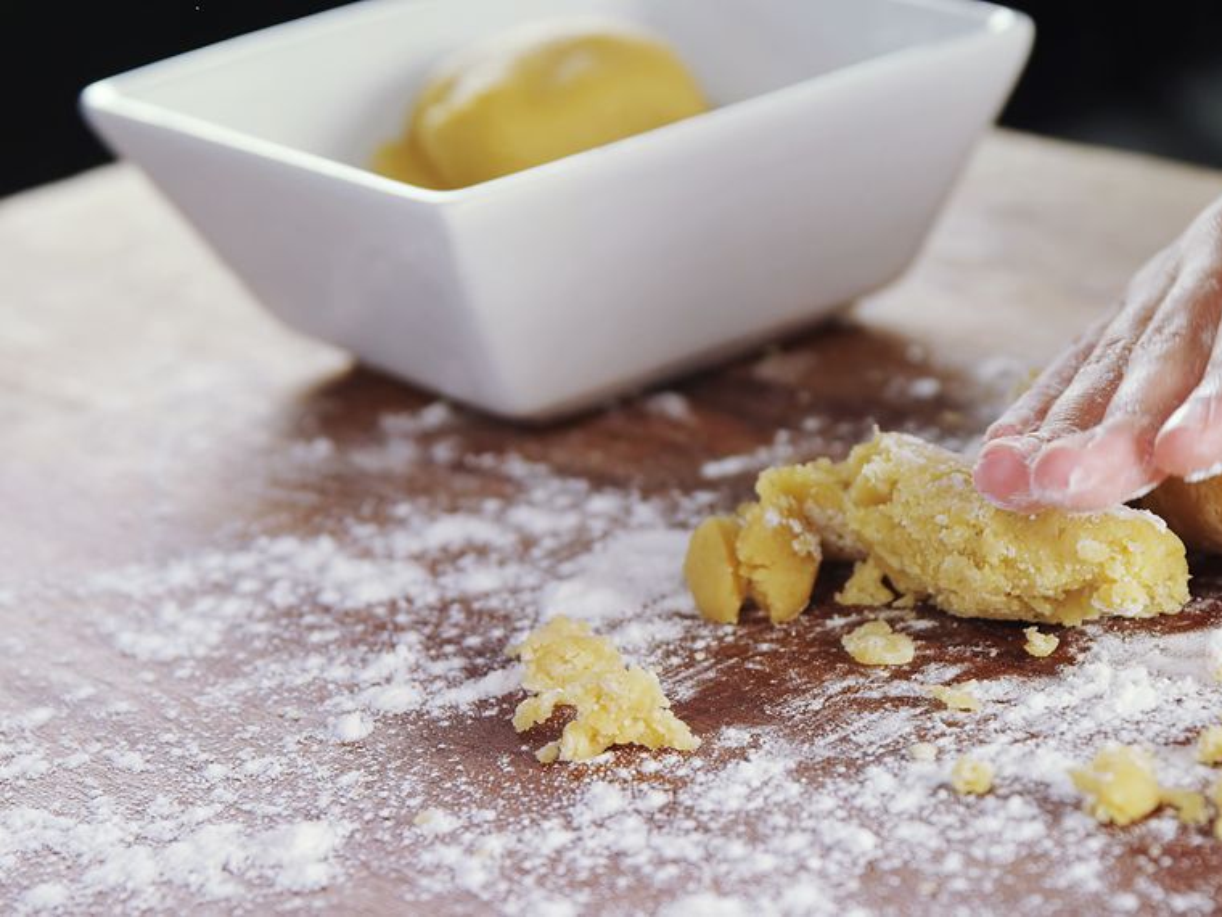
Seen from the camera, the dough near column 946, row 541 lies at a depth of 71.7 cm.
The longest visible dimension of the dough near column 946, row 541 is 13.0 cm.
